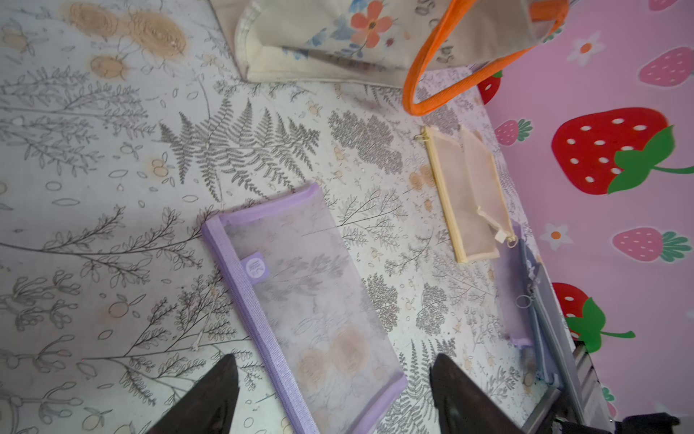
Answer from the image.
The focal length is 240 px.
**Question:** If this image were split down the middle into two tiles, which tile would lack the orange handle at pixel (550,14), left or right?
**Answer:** left

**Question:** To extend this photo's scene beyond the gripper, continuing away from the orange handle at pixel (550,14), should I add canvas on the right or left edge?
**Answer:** left

